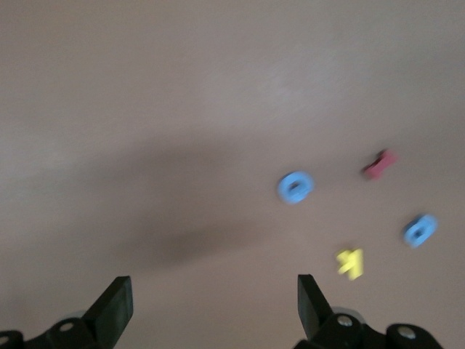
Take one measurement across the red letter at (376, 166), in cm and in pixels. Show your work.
True size ≈ 3.8 cm
Edge pixels: (366, 177), (392, 152)
Apparent size = sqrt((392 - 366)^2 + (177 - 152)^2) = 36 px
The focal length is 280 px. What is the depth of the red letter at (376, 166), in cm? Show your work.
Depth = focal length * true size / apparent size = 280 * 3.8 / 36 = 29.6 cm
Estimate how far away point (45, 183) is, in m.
0.297
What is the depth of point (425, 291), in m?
0.338
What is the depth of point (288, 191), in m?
0.306
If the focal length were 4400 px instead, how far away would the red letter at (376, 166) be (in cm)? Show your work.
Depth = focal length * true size / apparent size = 4400 * 3.8 / 36 = 464.4 cm
